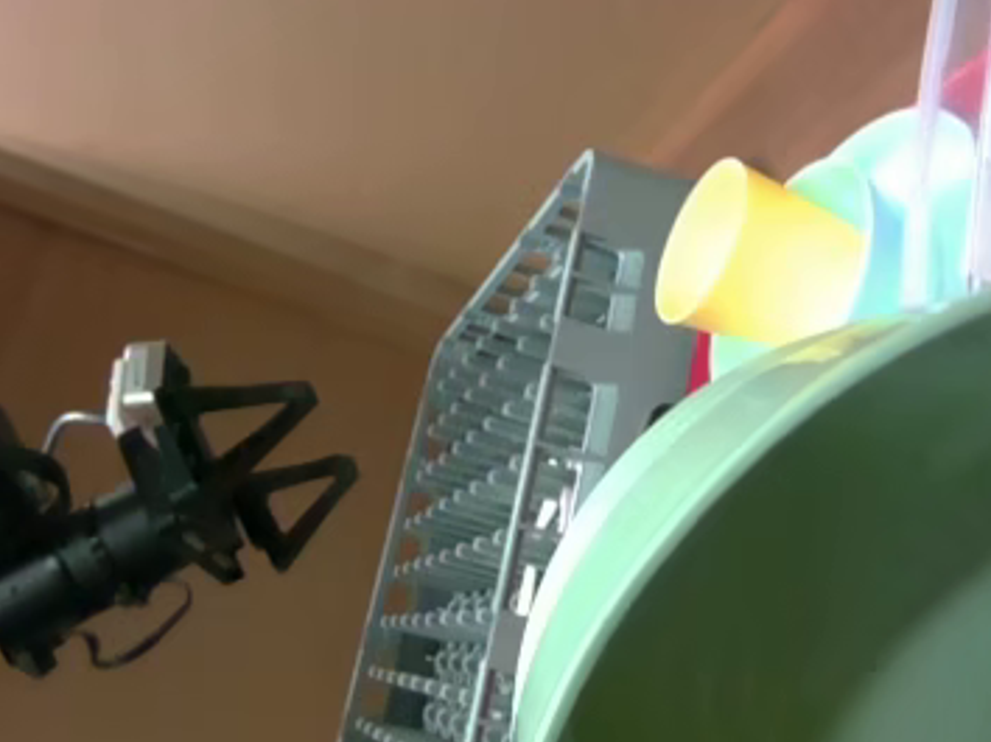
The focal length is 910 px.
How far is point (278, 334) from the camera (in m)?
1.142
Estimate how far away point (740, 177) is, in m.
0.370
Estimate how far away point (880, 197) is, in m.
0.357
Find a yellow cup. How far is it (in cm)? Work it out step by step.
Position in the image: (762, 259)
Opposite edges: (743, 336), (782, 188)
Span in pixels = √((782 − 743)² + (336 − 188)²) = 153 px
Actual span ≈ 6.4 cm
Distance from the camera = focal length × actual span ÷ span in pixels = 910 × 6.4 ÷ 153 = 38.1 cm
